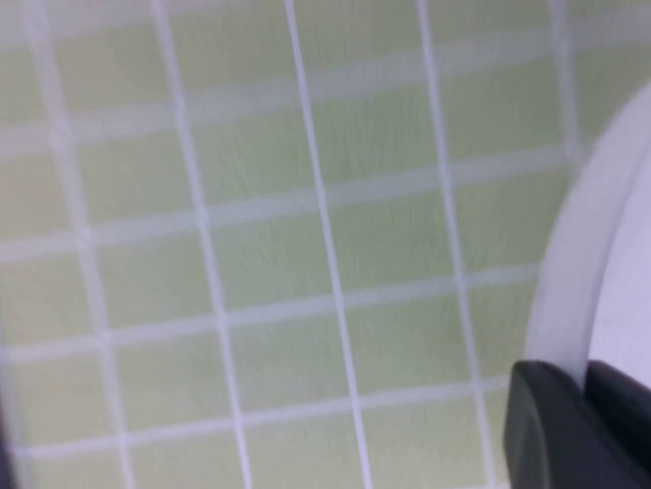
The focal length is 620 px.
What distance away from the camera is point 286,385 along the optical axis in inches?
10.04

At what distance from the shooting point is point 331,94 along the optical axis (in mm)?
247

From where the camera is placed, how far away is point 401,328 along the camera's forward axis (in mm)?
252

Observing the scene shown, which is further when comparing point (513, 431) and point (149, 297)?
point (149, 297)

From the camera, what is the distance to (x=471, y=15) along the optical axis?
24.5cm

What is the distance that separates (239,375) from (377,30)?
0.150 metres

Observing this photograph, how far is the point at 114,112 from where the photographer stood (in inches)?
9.90

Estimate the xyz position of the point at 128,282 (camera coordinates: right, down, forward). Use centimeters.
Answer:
(-7.9, 1.0, 25.5)

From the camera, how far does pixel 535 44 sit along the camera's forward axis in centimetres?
24.5

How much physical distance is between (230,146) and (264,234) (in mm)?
38

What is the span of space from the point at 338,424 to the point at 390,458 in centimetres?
2.5

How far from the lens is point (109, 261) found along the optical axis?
254 mm

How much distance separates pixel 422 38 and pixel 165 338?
15.9 centimetres

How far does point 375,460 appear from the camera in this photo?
254 mm

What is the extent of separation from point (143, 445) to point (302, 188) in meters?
0.125

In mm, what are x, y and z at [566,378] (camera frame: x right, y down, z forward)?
(40, 20, 103)

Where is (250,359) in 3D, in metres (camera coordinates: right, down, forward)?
(-0.029, 0.042, 0.255)

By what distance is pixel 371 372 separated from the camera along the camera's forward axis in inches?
9.98

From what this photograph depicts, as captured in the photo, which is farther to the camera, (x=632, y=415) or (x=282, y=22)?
(x=282, y=22)

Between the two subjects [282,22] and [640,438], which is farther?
[282,22]

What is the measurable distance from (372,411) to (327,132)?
115 millimetres
